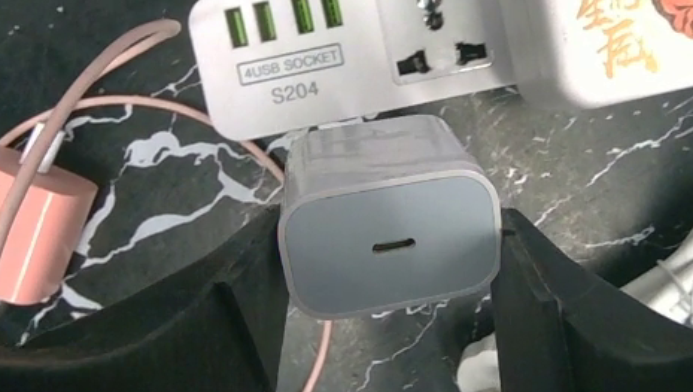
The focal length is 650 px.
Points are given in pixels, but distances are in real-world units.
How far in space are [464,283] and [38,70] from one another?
7.61 inches

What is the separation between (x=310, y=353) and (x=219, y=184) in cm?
7.4

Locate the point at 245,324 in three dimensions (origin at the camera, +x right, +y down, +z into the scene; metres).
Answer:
(-0.015, 0.020, 0.104)

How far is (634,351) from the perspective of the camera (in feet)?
0.208

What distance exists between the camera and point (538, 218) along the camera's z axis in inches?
9.45

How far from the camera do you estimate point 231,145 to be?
0.247 metres

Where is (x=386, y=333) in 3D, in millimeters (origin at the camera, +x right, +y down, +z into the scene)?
(16, 52, 252)

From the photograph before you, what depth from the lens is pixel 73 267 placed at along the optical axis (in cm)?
26.1

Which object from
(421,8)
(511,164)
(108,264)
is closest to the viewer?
(421,8)

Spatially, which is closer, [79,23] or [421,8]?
[421,8]

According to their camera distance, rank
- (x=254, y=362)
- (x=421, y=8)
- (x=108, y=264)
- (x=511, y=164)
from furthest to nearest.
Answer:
1. (x=108, y=264)
2. (x=511, y=164)
3. (x=421, y=8)
4. (x=254, y=362)

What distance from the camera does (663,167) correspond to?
0.232 metres

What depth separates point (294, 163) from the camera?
0.448 ft

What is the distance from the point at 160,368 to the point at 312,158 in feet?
0.221

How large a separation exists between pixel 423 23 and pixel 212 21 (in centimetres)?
6.8

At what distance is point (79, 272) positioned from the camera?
261 mm

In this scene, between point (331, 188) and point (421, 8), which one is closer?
point (331, 188)

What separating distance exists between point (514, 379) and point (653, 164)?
0.162 metres

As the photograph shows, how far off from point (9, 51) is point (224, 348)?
0.201m

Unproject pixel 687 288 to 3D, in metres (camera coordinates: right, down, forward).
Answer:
(0.113, 0.031, 0.204)

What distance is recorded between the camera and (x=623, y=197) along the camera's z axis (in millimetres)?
235

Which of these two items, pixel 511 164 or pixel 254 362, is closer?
pixel 254 362

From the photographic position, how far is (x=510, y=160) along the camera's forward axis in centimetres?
23.7
